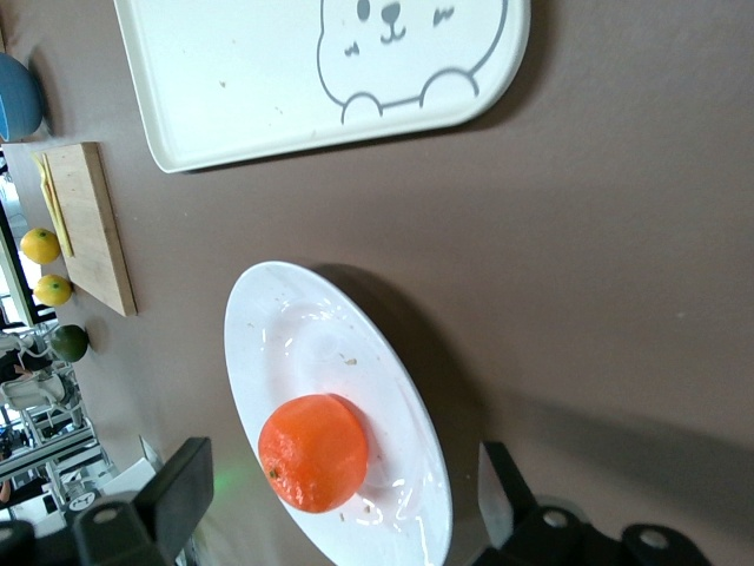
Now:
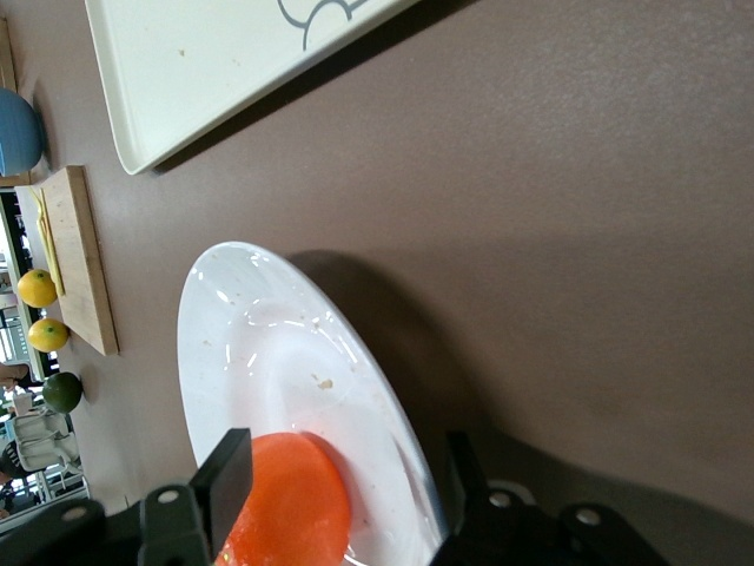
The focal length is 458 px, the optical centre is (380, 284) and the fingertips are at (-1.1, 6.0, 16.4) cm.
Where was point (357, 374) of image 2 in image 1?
[377, 357]
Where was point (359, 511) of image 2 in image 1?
[374, 449]
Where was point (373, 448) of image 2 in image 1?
[388, 408]
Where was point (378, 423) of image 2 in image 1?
[392, 392]
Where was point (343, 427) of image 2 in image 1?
[364, 392]
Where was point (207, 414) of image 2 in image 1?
[249, 377]
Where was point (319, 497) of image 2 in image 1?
[348, 441]
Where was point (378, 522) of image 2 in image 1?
[388, 457]
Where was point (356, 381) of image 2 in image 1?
[377, 362]
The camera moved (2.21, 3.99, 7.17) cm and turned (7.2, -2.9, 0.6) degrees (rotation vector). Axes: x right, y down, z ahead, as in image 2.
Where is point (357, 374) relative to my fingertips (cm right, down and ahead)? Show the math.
Match in image 1: (377, 357)
Lens distortion: small
With the camera's turn undone = (377, 357) rotated by (-7.2, 2.9, -0.6) degrees = (402, 418)
Shift in x = 402 - 357 = 45 px
Pixels from centre = 402 - 380 = 22 px
Depth = (focal length × move right - pixels from centre × move ahead) / shift = (458 × 2.21 - 22 × 7.17) / 45 = (1012.18 - 157.74) / 45 = 854.44 / 45 = 19.0 cm
Right of the camera = (x - centre x) × depth / focal length = (357 - 380) × 19.0 / 458 = -1.0 cm
Down from the camera = (y - centre y) × depth / focal length = (374 - 284) × 19.0 / 458 = 3.7 cm
From the fingertips = (right, down, depth) - fingertips = (-1.0, 3.7, 19.0) - (-1.1, 6.0, 16.4) = (0.1, -2.3, 2.6) cm
Between the fingers? no
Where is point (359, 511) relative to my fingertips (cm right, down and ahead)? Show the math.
Match in image 1: (374, 449)
Lens distortion: small
With the camera's turn undone = (374, 449) rotated by (-7.2, 2.9, -0.6) degrees = (400, 518)
Shift in x = 400 - 359 = 41 px
Pixels from centre = 400 - 380 = 20 px
Depth = (focal length × move right - pixels from centre × move ahead) / shift = (458 × 2.21 - 20 × 7.17) / 41 = (1012.18 - 143.4) / 41 = 868.78 / 41 = 21.2 cm
Right of the camera = (x - centre x) × depth / focal length = (359 - 380) × 21.2 / 458 = -1.0 cm
Down from the camera = (y - centre y) × depth / focal length = (511 - 284) × 21.2 / 458 = 10.5 cm
From the fingertips = (right, down, depth) - fingertips = (-1.0, 10.5, 21.2) - (-1.1, 6.0, 16.4) = (0.1, 4.5, 4.8) cm
Between the fingers? no
